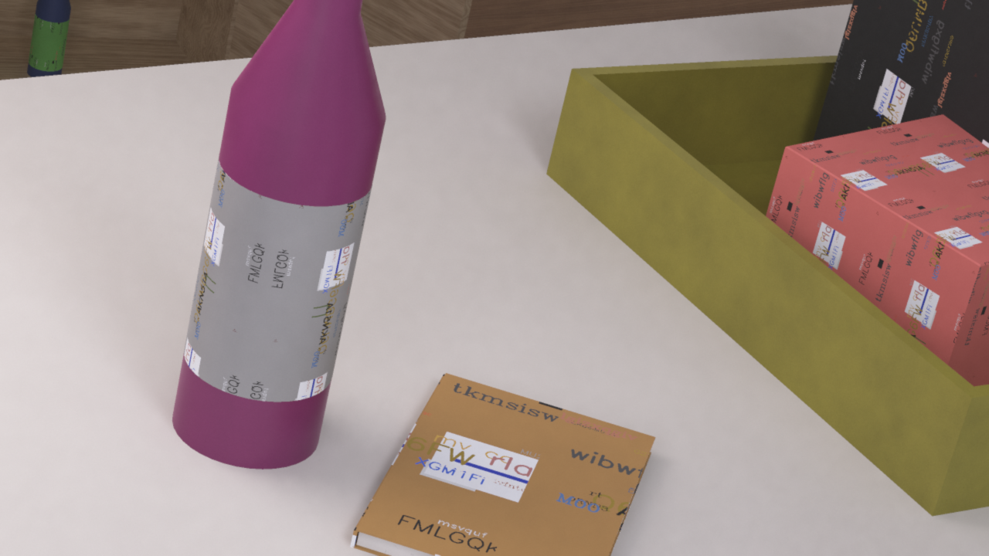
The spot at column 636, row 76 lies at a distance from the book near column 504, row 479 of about 1.4 feet.
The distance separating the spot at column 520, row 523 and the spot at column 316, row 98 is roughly 0.8 feet.
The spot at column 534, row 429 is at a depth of 4.7 feet.
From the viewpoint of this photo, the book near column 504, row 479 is 4.5 feet away.
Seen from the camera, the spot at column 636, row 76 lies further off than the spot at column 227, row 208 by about 1.4 feet.
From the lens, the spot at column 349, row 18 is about 4.2 feet away.
